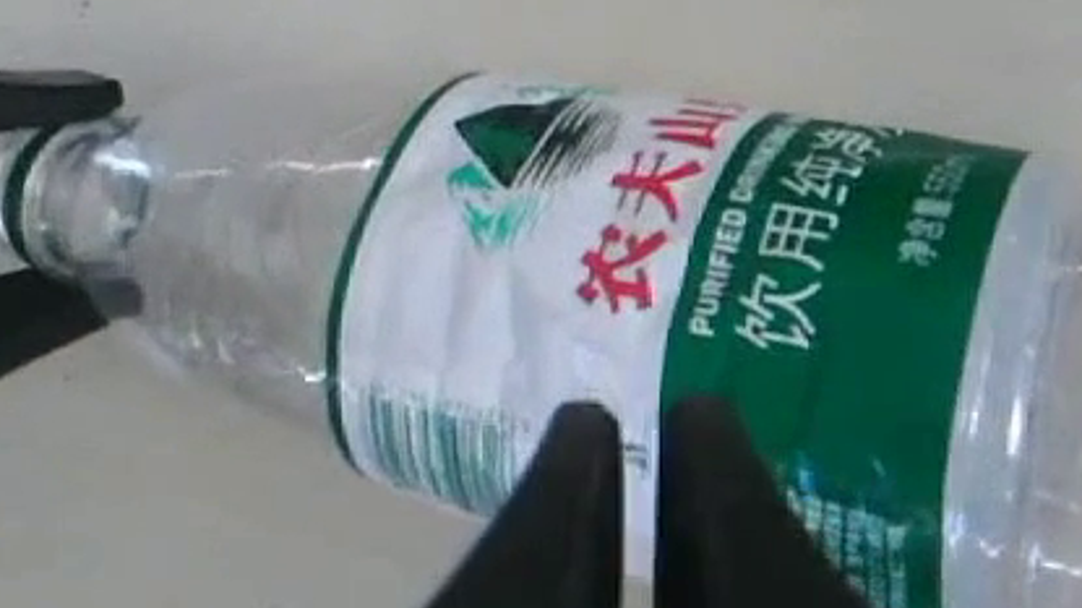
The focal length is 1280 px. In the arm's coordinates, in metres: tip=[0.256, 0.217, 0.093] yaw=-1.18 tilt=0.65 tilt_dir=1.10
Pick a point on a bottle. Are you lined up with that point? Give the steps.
Bottle: pixel (856, 285)
Where the gripper would land if lowered vertically: (764, 456)
Offset right in the image ≈ 0.011 m
Offset up in the image ≈ 0.019 m
Image right, in the arm's axes = (cos(yaw), sin(yaw)) = (cos(-1.18), sin(-1.18)) = (0.381, -0.925)
Image up, in the arm's axes = (-sin(yaw), cos(yaw)) = (0.925, 0.381)
Move = offset right × image right + offset up × image up = 0.011 × (0.381, -0.925) + 0.019 × (0.925, 0.381) = (0.022, -0.003) m
New position = tip + move = (0.256, 0.217) + (0.022, -0.003) = (0.278, 0.214) m
Length of the move = √(0.022² + (-0.003)²) = 0.022 m
Lined up (within 0.02 m)? 0.022 ≥ 0.02, so no
